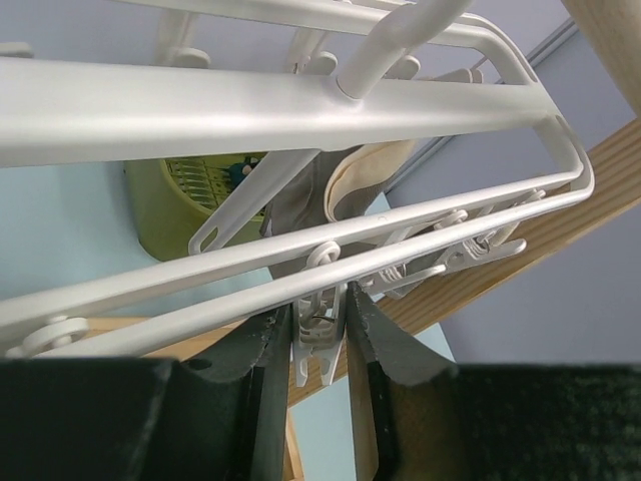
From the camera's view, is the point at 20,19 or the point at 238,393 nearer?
the point at 238,393

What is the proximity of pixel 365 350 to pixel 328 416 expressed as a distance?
0.604 metres

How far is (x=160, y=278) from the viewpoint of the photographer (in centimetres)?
9.3

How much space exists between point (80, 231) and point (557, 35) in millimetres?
993

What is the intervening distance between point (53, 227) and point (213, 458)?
1.934 ft

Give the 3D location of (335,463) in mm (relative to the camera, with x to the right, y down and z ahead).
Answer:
(16, 340, 595)

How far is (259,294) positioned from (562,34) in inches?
39.83

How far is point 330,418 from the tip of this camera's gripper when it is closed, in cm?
55.3

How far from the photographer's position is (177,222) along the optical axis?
53.2 cm

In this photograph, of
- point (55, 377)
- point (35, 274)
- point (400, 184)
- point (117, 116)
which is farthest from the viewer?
point (400, 184)

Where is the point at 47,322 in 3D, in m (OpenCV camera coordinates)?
(-0.059, 0.018, 0.084)

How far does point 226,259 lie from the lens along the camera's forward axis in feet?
0.332

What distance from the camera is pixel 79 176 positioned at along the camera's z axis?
596 mm

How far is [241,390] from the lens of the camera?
0.064 meters

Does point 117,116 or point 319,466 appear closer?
point 117,116

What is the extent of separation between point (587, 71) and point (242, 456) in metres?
1.008

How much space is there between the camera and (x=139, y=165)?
0.580 metres

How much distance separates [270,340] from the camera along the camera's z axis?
96 mm

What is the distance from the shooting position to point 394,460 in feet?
0.216

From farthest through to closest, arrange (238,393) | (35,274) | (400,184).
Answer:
(400,184)
(35,274)
(238,393)

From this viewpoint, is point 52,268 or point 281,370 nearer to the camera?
point 281,370

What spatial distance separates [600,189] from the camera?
0.254 meters

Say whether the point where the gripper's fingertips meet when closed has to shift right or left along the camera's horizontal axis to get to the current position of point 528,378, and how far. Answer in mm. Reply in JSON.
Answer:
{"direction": "right", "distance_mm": 20}

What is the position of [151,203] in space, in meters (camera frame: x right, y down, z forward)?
(-0.240, -0.051, 0.545)

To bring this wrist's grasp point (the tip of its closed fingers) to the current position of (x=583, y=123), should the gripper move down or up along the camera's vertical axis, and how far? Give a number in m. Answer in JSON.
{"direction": "up", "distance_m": 0.258}

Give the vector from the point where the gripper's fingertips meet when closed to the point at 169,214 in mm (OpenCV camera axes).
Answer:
(-206, -52, 378)
